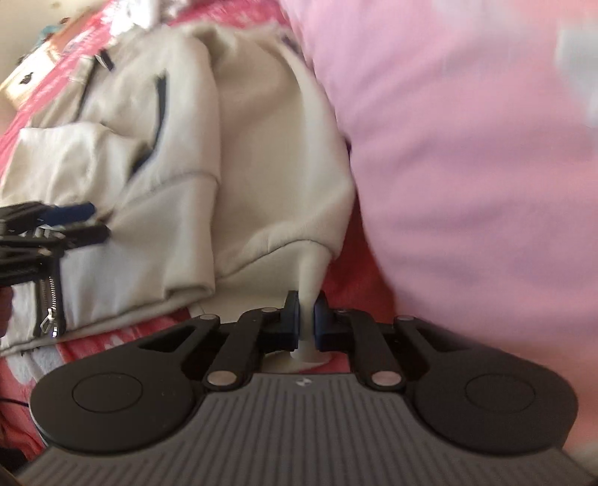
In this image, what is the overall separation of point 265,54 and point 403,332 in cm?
27.2

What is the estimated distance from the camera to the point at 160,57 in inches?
10.27

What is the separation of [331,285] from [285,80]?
0.596 feet

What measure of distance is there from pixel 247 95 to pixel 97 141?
177 millimetres

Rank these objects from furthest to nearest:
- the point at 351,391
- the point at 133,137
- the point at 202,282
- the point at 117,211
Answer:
the point at 133,137 → the point at 117,211 → the point at 202,282 → the point at 351,391

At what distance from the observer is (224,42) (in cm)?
23.6

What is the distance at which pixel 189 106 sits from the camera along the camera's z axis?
7.82 inches

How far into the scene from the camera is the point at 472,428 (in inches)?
1.42

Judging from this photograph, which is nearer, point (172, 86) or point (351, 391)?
point (351, 391)

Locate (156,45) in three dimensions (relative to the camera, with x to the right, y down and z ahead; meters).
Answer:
(-0.205, -0.260, 0.282)

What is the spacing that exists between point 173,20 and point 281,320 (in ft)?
2.078

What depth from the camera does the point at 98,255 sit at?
0.617ft

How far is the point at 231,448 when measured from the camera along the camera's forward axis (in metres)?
0.036

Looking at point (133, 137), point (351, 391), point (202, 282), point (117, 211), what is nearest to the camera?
point (351, 391)

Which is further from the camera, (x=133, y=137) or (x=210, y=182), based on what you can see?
(x=133, y=137)

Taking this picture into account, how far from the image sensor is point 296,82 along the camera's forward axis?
0.226 metres

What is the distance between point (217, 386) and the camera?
0.174 feet

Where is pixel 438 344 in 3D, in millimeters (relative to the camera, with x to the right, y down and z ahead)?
(40, 33, 72)

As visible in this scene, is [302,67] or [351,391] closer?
[351,391]

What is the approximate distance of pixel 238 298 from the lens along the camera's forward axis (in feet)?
0.553

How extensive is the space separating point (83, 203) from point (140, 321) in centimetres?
13.7

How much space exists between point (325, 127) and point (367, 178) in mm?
59

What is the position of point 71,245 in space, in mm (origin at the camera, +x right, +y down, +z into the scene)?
(-174, 9, 156)
